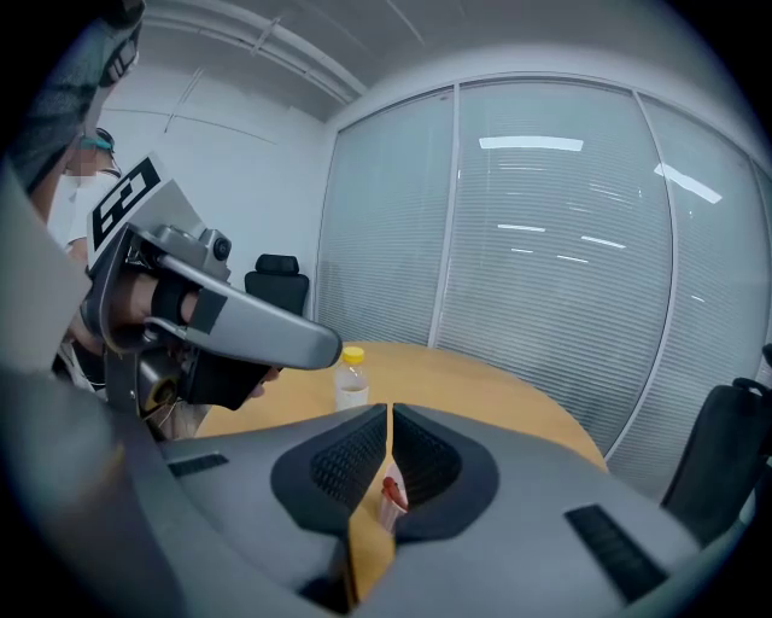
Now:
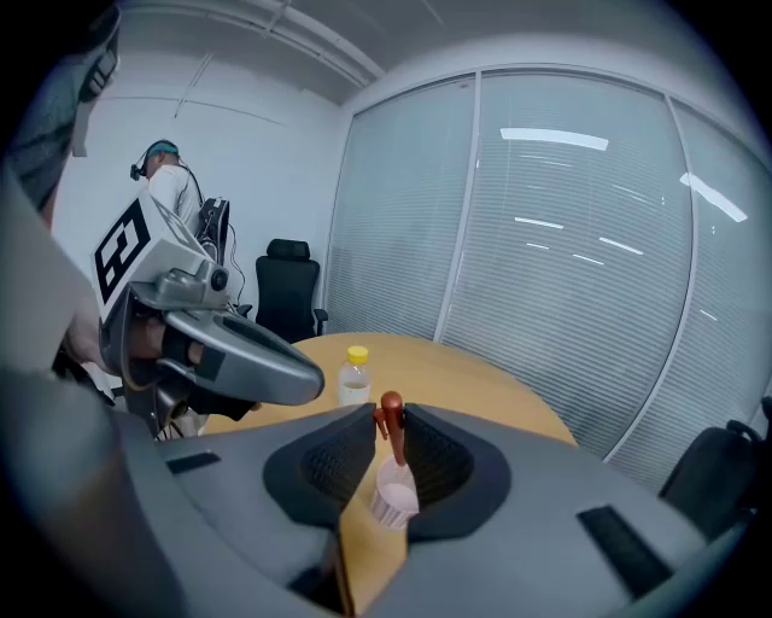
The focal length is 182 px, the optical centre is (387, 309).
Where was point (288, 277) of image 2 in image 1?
[278, 291]
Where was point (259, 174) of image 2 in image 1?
[248, 189]
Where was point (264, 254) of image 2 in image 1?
[253, 269]
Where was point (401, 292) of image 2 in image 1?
[391, 302]
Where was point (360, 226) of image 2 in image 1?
[348, 239]
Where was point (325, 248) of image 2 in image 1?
[313, 262]
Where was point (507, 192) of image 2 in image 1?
[488, 199]
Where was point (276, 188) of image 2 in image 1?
[265, 204]
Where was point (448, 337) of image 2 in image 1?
[442, 341]
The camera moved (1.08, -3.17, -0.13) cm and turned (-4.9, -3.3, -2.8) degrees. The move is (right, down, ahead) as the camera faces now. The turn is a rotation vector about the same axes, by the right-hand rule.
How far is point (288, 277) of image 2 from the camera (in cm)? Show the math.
Match in image 1: (278, 291)
Lens distortion: too large to triangulate
Depth ≈ 132.8 cm
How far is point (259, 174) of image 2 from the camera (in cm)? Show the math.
Match in image 1: (248, 189)
Lens distortion: too large to triangulate
Depth ≈ 100.2 cm
